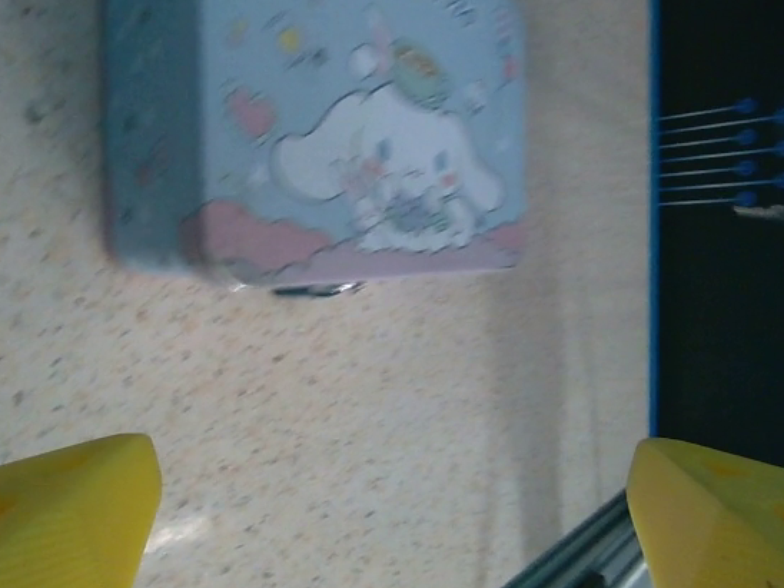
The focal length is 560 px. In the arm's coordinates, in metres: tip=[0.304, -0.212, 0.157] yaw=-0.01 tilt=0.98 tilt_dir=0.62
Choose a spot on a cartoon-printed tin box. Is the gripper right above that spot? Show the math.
Cartoon-printed tin box: at (314, 96)
Going straight down, the gripper lands at: (63, 370)
Offset right in the picture ~ 0.044 m
Offset up in the picture ~ 0.088 m
Picture right, in the arm's axes = (cos(yaw), sin(yaw)) = (cos(-0.01), sin(-0.01)) = (1.000, -0.010)
Picture up, in the arm's axes = (-sin(yaw), cos(yaw)) = (0.010, 1.000)
Move = offset right * picture right + offset up * picture up = 0.044 * (1.000, -0.010) + 0.088 * (0.010, 1.000) = (0.045, 0.088) m
New position = tip + move = (0.304, -0.212) + (0.045, 0.088) = (0.349, -0.124) m
Distance to move = sqrt(0.045**2 + 0.088**2) = 0.099 m
Lined up (within 0.02 m)? 0.099 >= 0.02, so no
